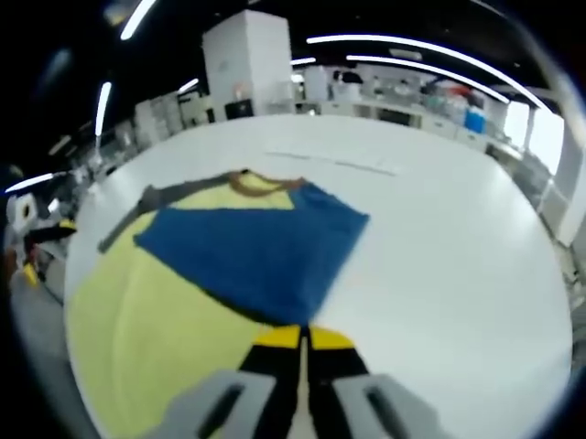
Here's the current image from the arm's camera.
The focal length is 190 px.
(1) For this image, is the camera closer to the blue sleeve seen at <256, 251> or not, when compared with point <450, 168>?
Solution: Yes.
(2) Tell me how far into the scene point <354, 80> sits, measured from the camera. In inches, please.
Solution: I'd say 112.6 inches.
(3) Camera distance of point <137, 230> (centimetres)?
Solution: Looks like 22.9 centimetres.
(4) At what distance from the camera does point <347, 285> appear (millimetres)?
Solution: Depth: 150 millimetres.
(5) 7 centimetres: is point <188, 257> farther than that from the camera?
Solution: Yes.
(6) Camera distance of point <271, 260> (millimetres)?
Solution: It's about 169 millimetres away.
